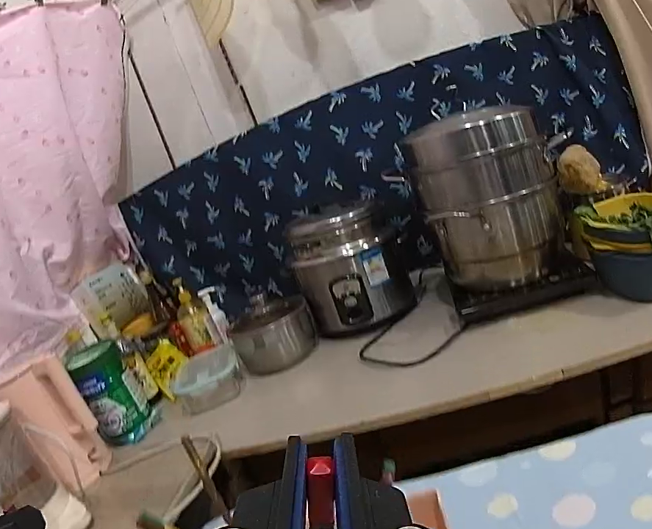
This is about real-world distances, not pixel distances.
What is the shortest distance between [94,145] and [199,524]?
103.1 cm

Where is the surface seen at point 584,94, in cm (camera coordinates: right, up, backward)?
(62.0, 44.1, -93.3)

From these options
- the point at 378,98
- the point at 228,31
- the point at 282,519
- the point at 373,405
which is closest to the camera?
the point at 282,519

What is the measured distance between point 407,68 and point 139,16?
854 millimetres

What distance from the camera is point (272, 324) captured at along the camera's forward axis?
92.0 cm

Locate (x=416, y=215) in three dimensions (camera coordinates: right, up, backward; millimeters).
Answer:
(234, 131, -1171)

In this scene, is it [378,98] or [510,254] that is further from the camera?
[378,98]

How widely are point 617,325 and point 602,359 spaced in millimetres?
101

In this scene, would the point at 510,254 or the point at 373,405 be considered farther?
the point at 510,254

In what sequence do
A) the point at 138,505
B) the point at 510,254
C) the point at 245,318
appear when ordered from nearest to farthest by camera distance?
the point at 138,505 < the point at 510,254 < the point at 245,318

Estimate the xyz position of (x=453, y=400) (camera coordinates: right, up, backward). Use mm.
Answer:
(185, -193, -619)

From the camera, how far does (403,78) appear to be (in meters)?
1.061

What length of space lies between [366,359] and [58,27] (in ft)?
4.008

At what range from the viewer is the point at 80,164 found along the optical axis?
1071 millimetres

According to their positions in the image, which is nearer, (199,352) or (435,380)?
(435,380)

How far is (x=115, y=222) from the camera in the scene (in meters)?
1.250

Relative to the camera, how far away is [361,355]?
2.843 feet

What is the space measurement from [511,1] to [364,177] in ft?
2.254

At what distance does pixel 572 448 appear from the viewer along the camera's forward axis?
459mm

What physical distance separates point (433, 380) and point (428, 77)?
749 mm

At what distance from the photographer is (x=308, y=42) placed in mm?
1182

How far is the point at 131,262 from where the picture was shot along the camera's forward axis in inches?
51.92

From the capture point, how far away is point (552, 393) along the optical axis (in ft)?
2.312
